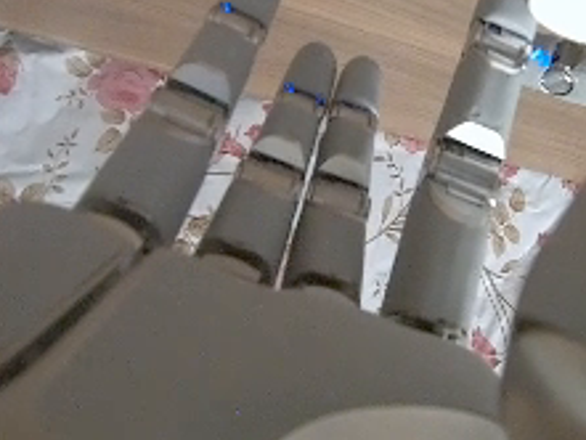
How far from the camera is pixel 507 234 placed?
58.2cm

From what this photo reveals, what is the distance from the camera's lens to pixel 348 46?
44.6cm

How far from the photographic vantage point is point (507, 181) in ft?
1.93

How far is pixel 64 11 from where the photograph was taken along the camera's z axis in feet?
1.65

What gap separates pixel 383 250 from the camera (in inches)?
22.56

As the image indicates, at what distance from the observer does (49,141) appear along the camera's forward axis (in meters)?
0.57

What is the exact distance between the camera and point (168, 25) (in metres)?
0.48

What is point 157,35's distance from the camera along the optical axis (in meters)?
0.50

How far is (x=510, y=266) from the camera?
579 mm
